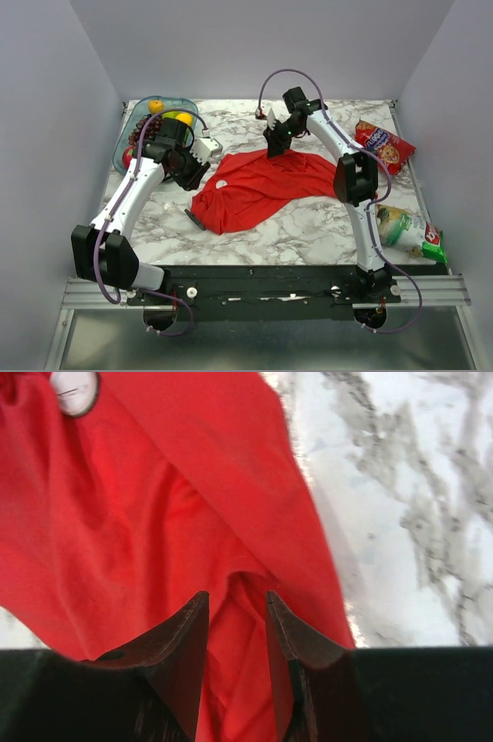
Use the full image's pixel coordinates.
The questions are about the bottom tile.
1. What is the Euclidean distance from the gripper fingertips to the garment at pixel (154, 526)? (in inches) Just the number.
4
